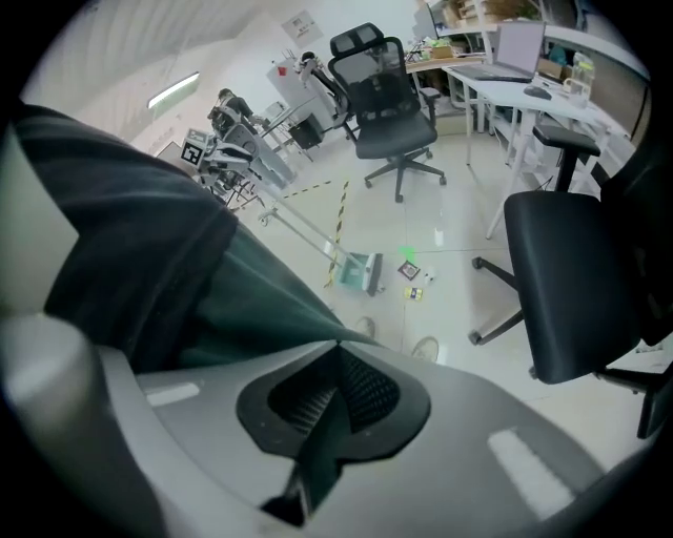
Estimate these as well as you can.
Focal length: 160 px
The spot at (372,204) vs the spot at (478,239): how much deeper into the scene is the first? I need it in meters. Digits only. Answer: 0.49
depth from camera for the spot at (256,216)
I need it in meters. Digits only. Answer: 2.27
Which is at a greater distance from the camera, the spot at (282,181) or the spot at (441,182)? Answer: spot at (282,181)
